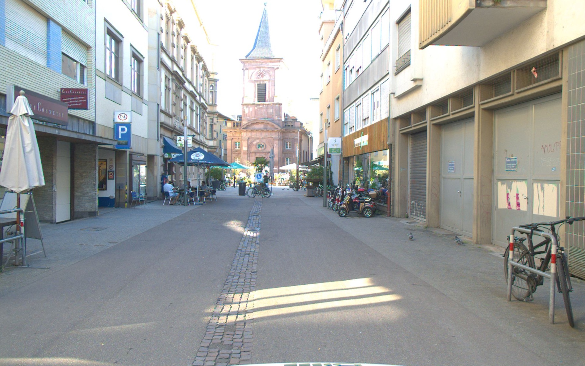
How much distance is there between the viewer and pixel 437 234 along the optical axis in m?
13.7

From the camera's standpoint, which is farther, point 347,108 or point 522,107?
point 347,108

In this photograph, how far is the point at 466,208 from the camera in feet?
44.5

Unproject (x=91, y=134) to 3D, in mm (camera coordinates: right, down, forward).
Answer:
(-7532, -1570, 18034)

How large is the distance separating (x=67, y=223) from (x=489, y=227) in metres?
12.9

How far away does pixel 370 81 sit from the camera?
23391 millimetres

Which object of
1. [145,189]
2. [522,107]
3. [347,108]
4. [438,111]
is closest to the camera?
[522,107]

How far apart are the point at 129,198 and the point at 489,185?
55.9 ft

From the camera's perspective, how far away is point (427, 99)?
50.1 ft

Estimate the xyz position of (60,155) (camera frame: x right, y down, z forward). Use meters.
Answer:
(-8.18, -0.82, 17.00)

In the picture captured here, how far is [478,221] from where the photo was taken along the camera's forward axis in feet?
38.8

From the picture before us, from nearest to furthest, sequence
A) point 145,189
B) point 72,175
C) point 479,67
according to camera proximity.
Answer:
point 479,67 → point 72,175 → point 145,189

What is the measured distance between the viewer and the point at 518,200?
10.7 meters

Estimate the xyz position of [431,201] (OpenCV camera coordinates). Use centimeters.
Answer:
(419, 63, 1538)

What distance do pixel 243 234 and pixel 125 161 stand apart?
35.7 ft

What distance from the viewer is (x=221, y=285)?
7340 millimetres

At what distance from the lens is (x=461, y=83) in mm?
12615

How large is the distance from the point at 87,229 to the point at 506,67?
37.3 ft

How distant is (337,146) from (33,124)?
78.7ft

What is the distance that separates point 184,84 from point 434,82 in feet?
87.6

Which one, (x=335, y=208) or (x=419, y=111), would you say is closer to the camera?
(x=419, y=111)

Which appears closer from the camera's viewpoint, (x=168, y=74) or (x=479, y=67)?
(x=479, y=67)

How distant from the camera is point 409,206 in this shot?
18.9 metres
